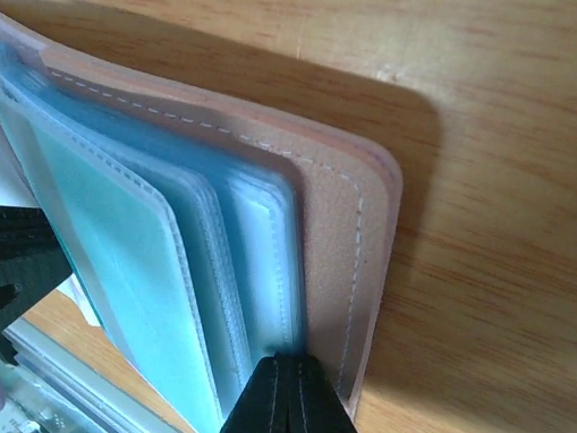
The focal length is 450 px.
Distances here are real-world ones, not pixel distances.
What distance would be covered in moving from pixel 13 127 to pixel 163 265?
0.128ft

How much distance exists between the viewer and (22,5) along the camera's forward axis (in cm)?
7.8

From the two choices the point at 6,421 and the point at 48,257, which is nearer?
the point at 48,257

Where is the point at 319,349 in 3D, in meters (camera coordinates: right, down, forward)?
(0.005, 0.024, 0.080)

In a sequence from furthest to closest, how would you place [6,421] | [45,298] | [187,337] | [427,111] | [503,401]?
[6,421] → [45,298] → [187,337] → [503,401] → [427,111]

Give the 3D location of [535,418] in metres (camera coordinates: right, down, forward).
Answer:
(0.039, 0.032, 0.069)

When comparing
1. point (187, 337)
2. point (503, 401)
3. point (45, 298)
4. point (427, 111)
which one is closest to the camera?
point (427, 111)

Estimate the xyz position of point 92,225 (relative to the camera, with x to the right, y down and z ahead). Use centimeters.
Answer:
(-3.9, 0.2, 8.7)

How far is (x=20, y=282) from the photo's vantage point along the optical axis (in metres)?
0.11

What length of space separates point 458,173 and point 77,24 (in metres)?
0.06

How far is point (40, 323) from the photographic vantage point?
25.2cm

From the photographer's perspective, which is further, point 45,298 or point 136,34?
point 45,298

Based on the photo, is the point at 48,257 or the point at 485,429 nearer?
the point at 485,429

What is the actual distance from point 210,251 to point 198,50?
0.03m

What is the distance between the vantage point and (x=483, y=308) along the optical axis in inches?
2.41

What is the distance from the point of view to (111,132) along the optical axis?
68 millimetres

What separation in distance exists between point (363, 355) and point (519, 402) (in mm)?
25

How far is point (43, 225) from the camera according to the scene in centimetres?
11.4

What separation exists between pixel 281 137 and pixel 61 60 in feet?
0.14

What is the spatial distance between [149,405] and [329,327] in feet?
0.60

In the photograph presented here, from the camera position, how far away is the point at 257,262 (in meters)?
0.07

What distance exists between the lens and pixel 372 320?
7.2 centimetres

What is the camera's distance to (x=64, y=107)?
0.07 m
